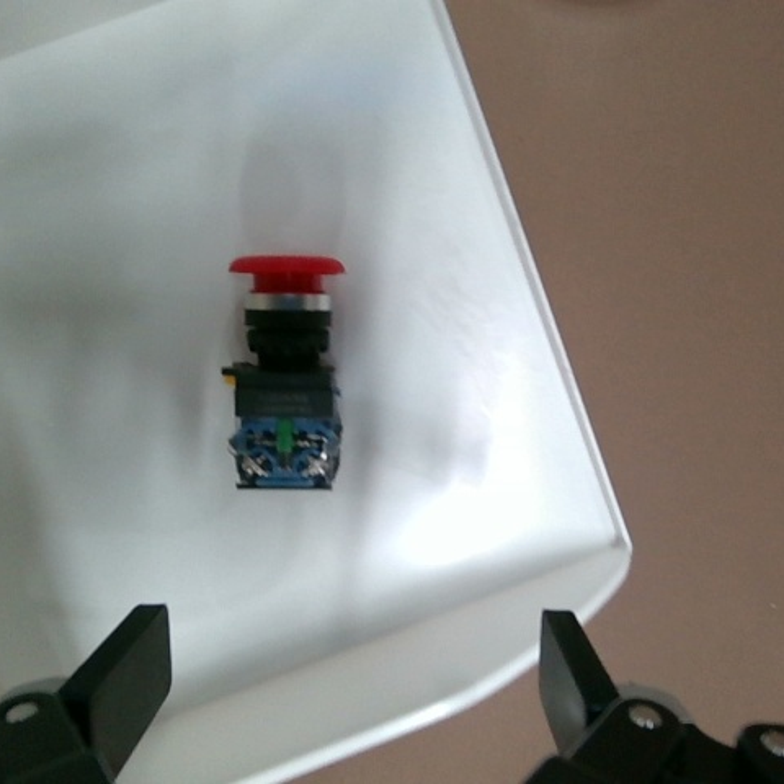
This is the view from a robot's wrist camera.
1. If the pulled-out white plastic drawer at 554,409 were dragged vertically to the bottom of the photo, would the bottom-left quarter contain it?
no
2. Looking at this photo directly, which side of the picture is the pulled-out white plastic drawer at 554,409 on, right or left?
right
